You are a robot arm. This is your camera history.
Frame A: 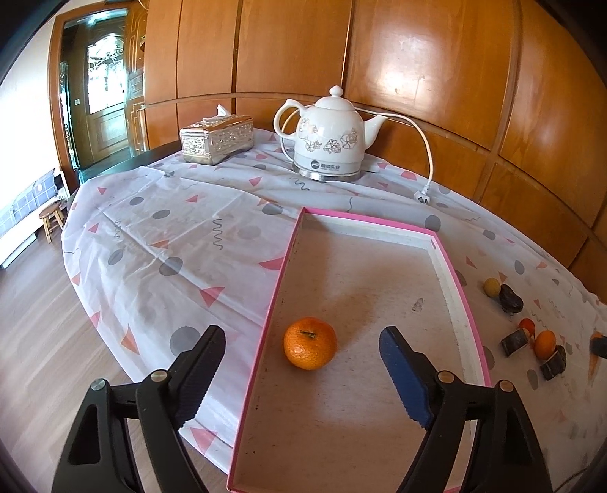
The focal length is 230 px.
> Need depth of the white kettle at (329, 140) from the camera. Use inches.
15.2 inches
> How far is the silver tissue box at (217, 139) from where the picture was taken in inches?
18.1 inches
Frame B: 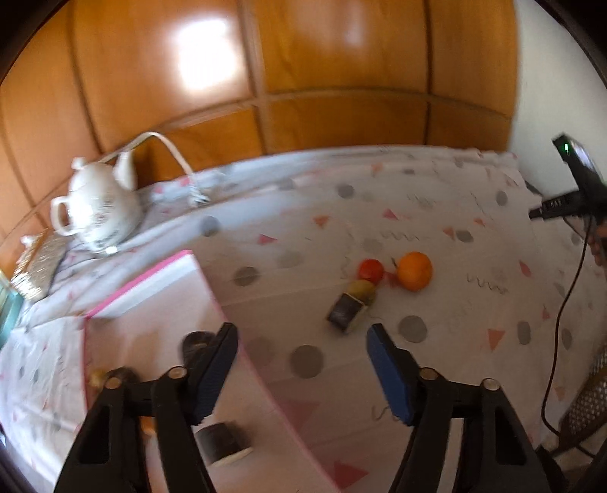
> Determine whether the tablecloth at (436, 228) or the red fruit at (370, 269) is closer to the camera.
the red fruit
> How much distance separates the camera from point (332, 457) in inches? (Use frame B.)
5.0 inches
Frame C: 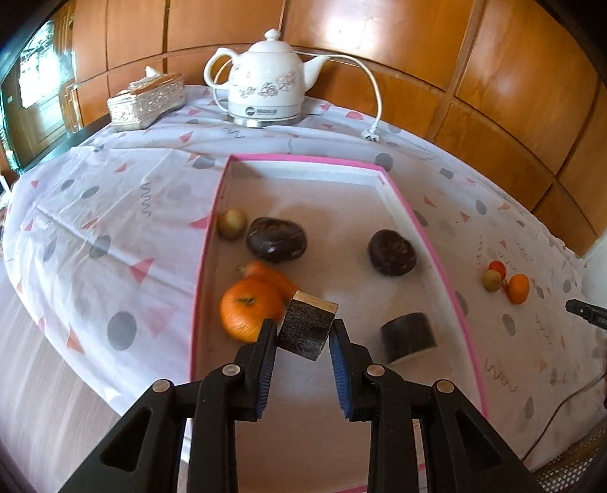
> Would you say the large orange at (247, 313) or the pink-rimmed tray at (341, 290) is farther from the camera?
the pink-rimmed tray
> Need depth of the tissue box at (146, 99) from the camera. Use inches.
12.1 inches
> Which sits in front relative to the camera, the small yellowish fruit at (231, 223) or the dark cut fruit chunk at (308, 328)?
the dark cut fruit chunk
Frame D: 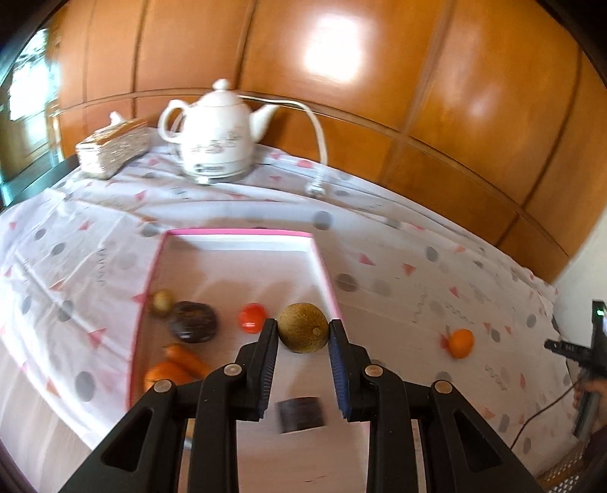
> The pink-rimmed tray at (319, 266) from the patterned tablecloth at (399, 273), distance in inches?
5.9 inches
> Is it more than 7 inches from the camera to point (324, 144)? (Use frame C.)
yes
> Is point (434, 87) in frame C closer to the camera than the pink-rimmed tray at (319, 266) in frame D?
no
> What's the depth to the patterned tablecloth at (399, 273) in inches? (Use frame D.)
13.3 inches
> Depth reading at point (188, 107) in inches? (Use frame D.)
12.8 inches
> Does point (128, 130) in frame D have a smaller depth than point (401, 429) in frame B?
no
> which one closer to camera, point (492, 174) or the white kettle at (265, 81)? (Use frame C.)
the white kettle at (265, 81)
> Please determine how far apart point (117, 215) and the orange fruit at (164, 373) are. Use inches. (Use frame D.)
11.4 inches
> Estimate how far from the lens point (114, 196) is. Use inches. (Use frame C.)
8.5 inches
